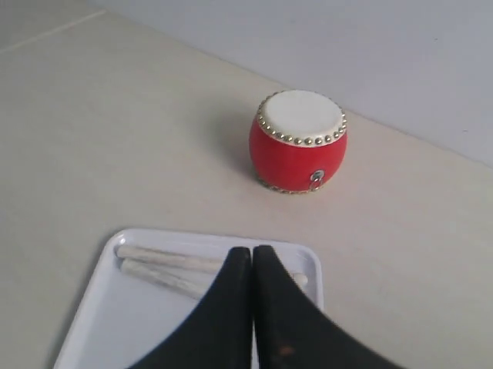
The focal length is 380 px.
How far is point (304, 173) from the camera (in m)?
0.498
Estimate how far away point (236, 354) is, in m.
0.065
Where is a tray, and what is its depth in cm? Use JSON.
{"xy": [127, 314], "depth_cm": 41.3}
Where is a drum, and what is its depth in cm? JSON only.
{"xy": [298, 136], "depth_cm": 47.7}
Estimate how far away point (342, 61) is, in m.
0.641
